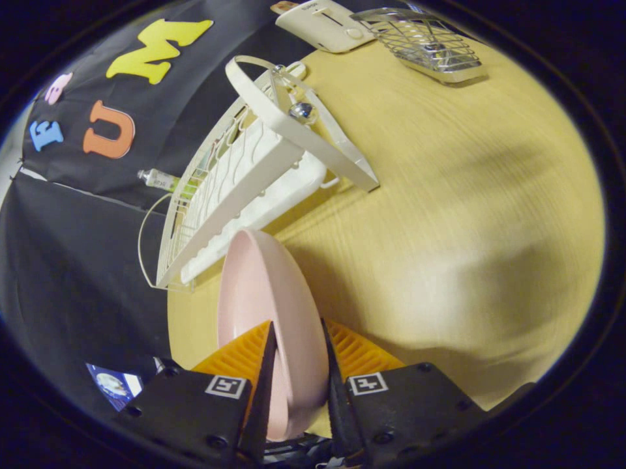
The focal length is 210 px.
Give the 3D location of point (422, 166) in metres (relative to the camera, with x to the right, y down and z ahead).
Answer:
(0.079, -0.056, 0.128)

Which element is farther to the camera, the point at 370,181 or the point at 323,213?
the point at 323,213

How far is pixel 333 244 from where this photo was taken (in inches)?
6.67

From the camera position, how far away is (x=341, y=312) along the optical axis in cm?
14.6

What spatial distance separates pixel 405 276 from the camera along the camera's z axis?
0.121m

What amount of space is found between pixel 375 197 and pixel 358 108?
12.9 centimetres

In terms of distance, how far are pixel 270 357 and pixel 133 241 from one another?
105.1cm

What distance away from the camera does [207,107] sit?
1.678 feet

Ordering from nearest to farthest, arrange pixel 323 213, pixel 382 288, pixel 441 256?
pixel 441 256 → pixel 382 288 → pixel 323 213

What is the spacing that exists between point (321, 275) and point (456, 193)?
0.125 m

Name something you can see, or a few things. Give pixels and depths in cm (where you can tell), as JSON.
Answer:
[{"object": "white dish rack", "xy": [251, 176], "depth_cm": 10.6}, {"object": "white toaster-like appliance", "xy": [323, 26]}, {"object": "wire basket", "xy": [428, 42]}, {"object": "wooden table", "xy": [459, 215], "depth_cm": 10.4}, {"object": "small tube", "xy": [160, 180], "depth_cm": 48.4}, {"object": "pink plate", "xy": [265, 286]}]

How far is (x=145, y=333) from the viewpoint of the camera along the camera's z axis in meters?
0.647

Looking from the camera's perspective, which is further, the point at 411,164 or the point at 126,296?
the point at 126,296

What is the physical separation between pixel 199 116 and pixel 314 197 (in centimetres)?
67.7

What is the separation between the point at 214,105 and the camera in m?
0.517

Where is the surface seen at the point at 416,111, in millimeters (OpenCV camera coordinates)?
(94, -124, 135)

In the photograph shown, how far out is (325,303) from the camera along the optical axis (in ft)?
0.522

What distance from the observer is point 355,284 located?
0.145m
